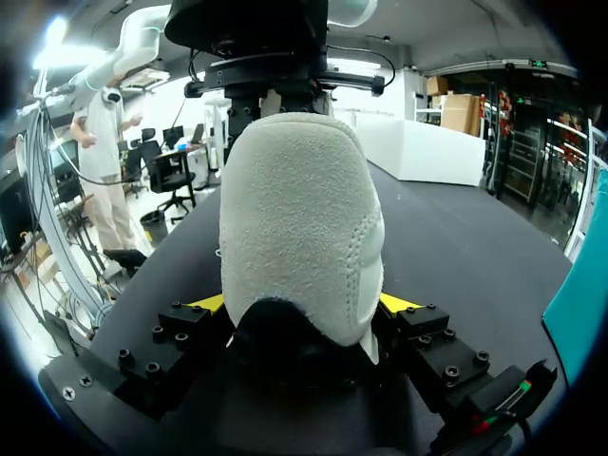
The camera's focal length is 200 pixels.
Query: Judging from the image, how far is the spot at (461,335) from the spot at (354,210)? Give it in centimetres. Spell it out.
Result: Thirteen centimetres.
Query: Can you tell if the spot at (445,98) is more than 490 centimetres away from the camera? Yes or no?
Result: No.
Query: How far does the spot at (279,82) sit from the spot at (300,293)? Give it in centimetres. Spell it out.
Result: Twelve centimetres.
Query: Let me know the depth of the spot at (194,117). Give it in centimetres. Spell it out.
Result: Three hundred eighty-two centimetres.
Query: Depth-wise, which is further back, the spot at (354,210) or the spot at (461,335)?
Result: The spot at (461,335).
Query: Find the depth of the spot at (300,293). Give it in centimetres. Spell it out.
Result: Seven centimetres.
Query: Give me the depth of the spot at (279,82). Give it in centimetres. Spell it out.
Result: Ten centimetres.
Query: distance from the spot at (445,98) to the spot at (190,317)? Give it in centimetres. Spell it out.
Result: Four hundred forty-three centimetres.
